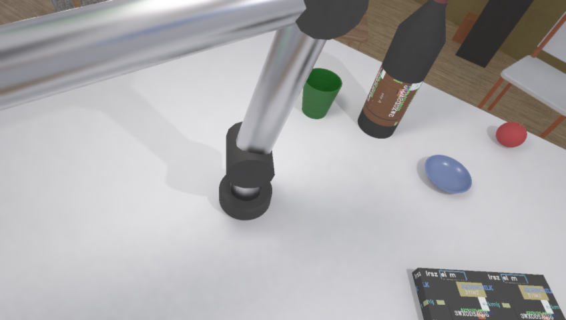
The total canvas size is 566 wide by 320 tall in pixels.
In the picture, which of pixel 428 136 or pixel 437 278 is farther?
pixel 428 136

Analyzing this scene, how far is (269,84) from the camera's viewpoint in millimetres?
381

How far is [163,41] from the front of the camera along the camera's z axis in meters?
0.256

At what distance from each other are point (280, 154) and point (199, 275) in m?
0.284

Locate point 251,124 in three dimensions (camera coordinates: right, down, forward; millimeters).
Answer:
(-40, -46, 431)

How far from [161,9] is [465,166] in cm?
70.4

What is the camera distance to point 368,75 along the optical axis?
903 millimetres

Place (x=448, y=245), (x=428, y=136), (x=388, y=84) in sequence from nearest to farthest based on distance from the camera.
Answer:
1. (x=448, y=245)
2. (x=388, y=84)
3. (x=428, y=136)

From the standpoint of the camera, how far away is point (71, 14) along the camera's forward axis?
0.236m

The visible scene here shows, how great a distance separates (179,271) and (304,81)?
0.338m

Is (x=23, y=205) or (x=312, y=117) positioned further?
(x=312, y=117)

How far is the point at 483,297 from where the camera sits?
1.711 feet

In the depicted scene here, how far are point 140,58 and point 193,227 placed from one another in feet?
1.153

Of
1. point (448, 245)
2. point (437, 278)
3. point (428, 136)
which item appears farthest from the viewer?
point (428, 136)

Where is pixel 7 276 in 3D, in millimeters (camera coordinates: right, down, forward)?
(-385, 162, 464)

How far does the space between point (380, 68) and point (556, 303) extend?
496 mm

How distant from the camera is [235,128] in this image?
49.7cm

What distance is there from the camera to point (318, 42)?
34.0cm

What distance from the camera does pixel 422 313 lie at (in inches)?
20.24

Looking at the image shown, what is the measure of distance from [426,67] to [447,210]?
278 millimetres

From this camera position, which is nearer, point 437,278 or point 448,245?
point 437,278

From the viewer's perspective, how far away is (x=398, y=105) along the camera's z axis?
67.6 cm

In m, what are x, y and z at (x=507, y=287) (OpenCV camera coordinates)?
(0.363, 0.206, 0.538)
